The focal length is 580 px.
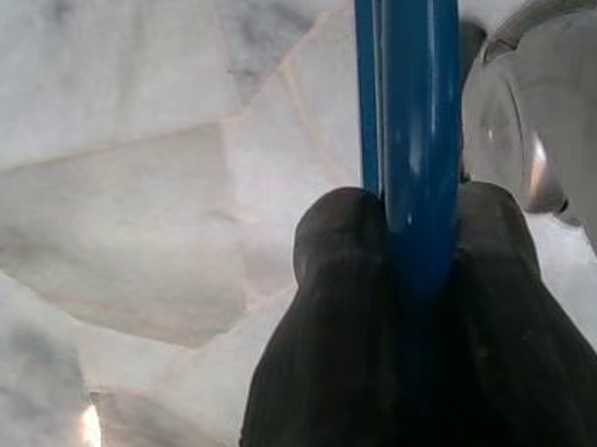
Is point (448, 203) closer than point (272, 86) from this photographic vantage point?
Yes

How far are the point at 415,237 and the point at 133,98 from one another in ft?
1.981

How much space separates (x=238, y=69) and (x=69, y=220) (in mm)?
267

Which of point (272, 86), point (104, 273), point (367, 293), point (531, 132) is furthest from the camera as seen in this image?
point (104, 273)

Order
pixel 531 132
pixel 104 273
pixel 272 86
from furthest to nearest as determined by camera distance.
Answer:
pixel 104 273 → pixel 272 86 → pixel 531 132

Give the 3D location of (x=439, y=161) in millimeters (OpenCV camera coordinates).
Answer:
(17, -7, 65)

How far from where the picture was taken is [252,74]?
594 mm

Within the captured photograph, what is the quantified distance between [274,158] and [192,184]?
0.098 metres

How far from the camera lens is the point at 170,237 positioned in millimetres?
672

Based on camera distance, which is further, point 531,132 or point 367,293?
point 531,132

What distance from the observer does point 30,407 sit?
0.794 metres

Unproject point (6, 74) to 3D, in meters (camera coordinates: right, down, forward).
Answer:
(-0.311, -0.161, 0.640)

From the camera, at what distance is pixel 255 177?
2.063 feet

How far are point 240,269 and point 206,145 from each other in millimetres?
146

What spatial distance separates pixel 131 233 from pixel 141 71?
184mm

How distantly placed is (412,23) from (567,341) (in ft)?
0.129

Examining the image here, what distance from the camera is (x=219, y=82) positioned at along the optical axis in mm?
603

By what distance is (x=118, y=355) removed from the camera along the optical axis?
738 millimetres

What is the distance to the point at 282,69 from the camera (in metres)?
0.586

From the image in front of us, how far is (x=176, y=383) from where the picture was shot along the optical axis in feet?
2.414

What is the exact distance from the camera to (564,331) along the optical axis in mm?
60

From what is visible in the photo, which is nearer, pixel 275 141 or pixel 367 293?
pixel 367 293

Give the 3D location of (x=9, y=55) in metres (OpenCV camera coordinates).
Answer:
(-0.306, -0.179, 0.633)
